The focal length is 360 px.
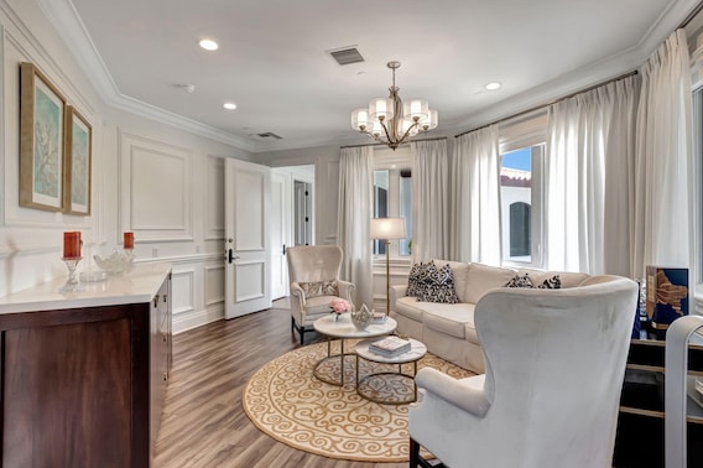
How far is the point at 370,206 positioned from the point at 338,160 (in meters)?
0.92

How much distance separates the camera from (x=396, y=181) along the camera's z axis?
512cm

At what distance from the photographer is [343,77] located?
3285 millimetres

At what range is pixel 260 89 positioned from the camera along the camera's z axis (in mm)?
3610

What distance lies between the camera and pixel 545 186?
3.78 m

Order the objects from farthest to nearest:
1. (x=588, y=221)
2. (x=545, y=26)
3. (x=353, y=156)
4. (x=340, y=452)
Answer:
(x=353, y=156)
(x=588, y=221)
(x=545, y=26)
(x=340, y=452)

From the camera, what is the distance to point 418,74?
325cm

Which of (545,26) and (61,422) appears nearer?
(61,422)

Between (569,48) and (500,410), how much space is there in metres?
2.79

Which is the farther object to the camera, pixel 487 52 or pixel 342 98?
pixel 342 98

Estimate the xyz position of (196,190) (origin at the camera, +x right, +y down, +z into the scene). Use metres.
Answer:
(-2.05, -0.58, 4.79)

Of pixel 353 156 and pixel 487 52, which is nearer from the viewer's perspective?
pixel 487 52

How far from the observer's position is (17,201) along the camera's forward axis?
1.84 meters

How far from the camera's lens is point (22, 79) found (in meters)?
1.87

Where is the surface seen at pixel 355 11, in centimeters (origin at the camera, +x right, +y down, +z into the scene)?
(3, -142, 230)

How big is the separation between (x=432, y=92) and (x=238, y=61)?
1.88m

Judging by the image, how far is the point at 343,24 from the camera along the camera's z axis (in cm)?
244

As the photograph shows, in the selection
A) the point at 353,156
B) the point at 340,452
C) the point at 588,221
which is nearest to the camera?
the point at 340,452

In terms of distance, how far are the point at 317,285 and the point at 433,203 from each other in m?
1.85

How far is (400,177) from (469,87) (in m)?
1.77

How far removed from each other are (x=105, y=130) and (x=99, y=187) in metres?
0.67

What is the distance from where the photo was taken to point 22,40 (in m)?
1.92

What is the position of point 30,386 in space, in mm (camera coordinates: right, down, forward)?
(-1349, 644, 1526)
